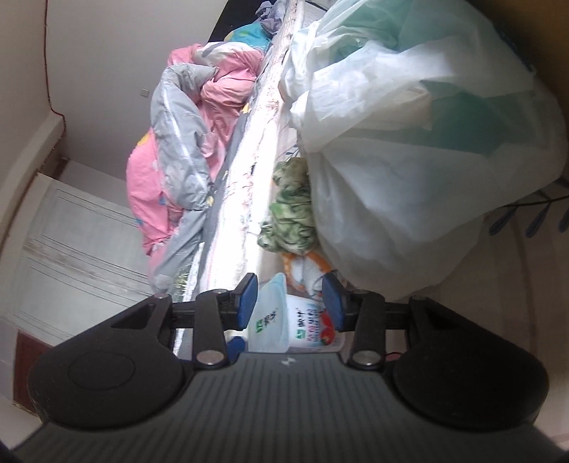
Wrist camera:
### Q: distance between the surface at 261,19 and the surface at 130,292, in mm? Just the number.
2619

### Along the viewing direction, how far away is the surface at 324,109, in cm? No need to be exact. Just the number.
10

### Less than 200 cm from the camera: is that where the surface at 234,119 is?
Yes

